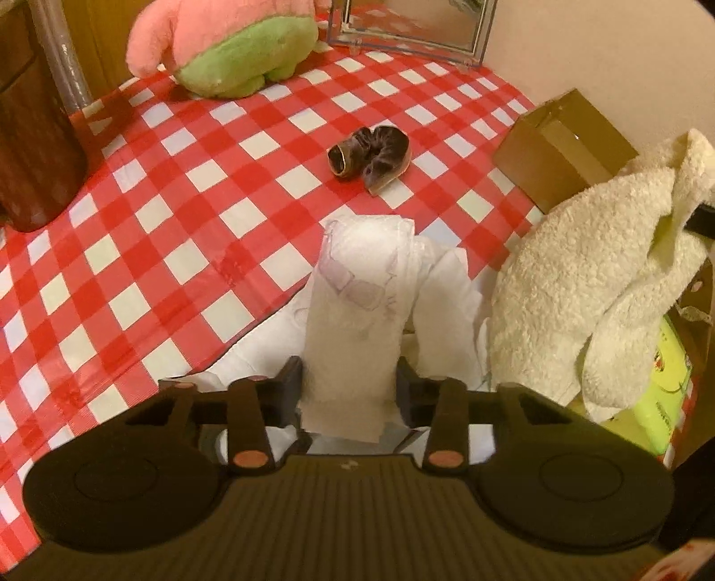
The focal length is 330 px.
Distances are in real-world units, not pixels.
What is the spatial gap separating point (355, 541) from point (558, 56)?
20.97 inches

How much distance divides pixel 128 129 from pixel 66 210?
103 millimetres

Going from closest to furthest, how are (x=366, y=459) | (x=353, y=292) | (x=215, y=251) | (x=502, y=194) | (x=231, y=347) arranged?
(x=366, y=459) → (x=353, y=292) → (x=231, y=347) → (x=215, y=251) → (x=502, y=194)

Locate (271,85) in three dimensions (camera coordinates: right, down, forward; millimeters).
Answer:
(-81, -207, 299)

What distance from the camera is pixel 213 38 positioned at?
209 mm

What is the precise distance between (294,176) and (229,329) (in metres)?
0.132

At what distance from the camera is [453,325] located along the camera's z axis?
200 millimetres

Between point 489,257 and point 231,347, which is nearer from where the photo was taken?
point 231,347

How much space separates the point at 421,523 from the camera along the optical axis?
4.4 centimetres

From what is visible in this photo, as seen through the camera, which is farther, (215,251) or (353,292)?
(215,251)

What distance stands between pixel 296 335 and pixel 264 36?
255mm

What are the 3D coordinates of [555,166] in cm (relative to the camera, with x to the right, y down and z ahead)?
(18.8, -10.6, 24.7)

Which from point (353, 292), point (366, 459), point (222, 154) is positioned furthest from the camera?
point (222, 154)

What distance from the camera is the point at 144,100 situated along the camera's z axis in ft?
0.889

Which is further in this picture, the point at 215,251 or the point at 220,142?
the point at 220,142

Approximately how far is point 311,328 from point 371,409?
4.6cm

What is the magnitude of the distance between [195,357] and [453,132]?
0.320 metres

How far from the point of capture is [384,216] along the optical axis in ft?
0.563

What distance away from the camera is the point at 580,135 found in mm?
360

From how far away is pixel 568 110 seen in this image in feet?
1.158

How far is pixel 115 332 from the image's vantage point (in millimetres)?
190

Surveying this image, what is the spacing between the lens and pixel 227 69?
0.792 ft

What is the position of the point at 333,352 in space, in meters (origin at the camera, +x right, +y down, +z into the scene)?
(-0.007, 0.031, 0.146)
